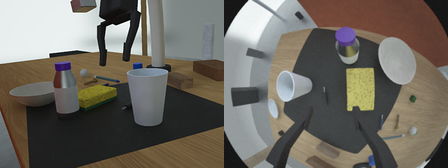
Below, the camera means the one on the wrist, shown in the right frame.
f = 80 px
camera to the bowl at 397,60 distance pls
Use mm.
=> Approx. 162 mm.
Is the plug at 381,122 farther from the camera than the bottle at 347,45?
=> Yes.
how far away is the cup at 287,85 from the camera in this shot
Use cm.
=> Approx. 18.4 cm.
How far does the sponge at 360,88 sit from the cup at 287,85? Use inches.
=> Approx. 7.7 in.
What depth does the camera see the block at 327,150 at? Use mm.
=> Approx. 190 mm.
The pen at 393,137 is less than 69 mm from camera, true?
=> No.
